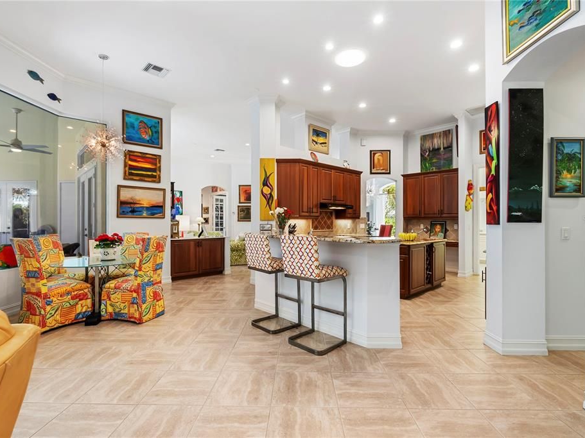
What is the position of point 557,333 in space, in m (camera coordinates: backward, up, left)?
(-2.75, -1.07, -2.46)

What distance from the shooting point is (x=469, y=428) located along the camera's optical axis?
1719 millimetres

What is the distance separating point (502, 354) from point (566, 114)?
2.32m

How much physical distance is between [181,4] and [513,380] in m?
4.57

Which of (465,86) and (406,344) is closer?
(406,344)

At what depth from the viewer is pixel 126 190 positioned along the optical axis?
17.0 ft

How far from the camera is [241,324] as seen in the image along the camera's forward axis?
3.50m

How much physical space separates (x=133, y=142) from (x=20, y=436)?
15.2 ft

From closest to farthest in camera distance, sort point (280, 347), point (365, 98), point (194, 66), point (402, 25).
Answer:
point (280, 347)
point (402, 25)
point (194, 66)
point (365, 98)

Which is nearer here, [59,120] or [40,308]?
[40,308]

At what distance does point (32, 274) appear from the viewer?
322 cm

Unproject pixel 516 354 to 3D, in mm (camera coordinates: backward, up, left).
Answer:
(-2658, -1223, -2020)

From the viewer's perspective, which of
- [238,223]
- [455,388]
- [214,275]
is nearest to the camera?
[455,388]

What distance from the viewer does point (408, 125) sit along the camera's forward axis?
7.09 meters

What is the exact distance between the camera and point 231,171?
11.5m

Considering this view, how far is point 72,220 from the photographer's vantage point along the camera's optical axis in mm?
4786

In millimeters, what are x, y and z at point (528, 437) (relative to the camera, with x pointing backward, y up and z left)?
(-1651, -1223, -1319)

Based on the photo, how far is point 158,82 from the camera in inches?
189

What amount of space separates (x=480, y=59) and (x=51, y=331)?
6465 millimetres

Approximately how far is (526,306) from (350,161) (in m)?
5.26

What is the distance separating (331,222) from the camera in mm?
6891

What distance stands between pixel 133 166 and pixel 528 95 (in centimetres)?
562

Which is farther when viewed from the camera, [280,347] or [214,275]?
[214,275]
